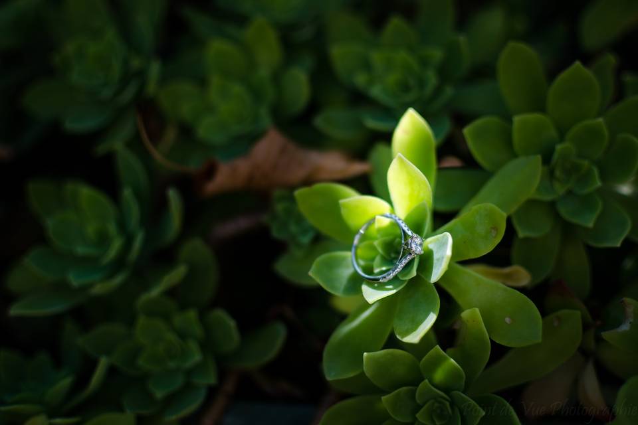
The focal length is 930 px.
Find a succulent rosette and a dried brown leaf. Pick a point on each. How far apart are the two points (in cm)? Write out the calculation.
Succulent rosette: pixel (421, 273), depth ≈ 27.8 cm
Dried brown leaf: pixel (277, 167), depth ≈ 34.9 cm
Difference across the image ≈ 5.8 cm
Depth difference = 34.9 − 27.8 = 7.1 cm
Straight-line distance = √(difference across the image² + depth difference²) = √(5.8² + 7.1²) = 9.2 cm
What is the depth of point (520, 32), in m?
0.37
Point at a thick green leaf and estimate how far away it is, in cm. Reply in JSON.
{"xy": [533, 355], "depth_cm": 28.6}
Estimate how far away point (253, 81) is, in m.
0.37
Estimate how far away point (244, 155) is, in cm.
35.4
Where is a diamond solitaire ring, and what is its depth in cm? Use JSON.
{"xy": [406, 248], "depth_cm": 27.8}
